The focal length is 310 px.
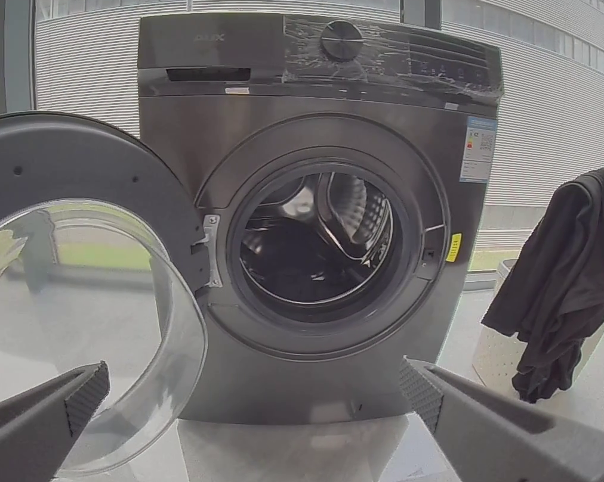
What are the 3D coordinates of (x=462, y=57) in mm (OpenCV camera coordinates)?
(266, -282, 424)

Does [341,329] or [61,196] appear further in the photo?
[341,329]

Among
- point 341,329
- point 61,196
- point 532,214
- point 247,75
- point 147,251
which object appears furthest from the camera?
point 532,214

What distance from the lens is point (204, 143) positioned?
0.421m

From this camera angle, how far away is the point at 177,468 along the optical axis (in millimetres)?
551

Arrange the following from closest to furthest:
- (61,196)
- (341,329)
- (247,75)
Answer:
1. (61,196)
2. (247,75)
3. (341,329)

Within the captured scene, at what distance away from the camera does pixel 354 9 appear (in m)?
0.922

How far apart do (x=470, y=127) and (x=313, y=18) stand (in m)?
0.303

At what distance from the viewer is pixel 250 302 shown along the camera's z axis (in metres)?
0.545

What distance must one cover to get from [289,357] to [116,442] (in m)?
0.364

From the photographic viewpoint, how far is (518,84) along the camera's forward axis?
3.603 ft

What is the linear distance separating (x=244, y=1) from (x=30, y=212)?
1.024 meters

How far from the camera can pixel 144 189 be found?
0.322 m

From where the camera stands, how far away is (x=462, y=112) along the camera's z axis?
0.458 m

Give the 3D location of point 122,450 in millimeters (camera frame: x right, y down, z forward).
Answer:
(-185, 239, 271)

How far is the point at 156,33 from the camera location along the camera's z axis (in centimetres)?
34.4

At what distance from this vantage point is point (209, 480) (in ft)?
1.781

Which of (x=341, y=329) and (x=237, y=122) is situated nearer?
(x=237, y=122)

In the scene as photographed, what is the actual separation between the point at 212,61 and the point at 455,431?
1.461 feet

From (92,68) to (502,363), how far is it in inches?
63.99

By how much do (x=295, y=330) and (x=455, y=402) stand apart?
0.522 metres

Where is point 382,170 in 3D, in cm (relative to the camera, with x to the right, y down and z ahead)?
(13.0, -10.9, 48.5)

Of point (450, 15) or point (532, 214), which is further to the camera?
point (532, 214)
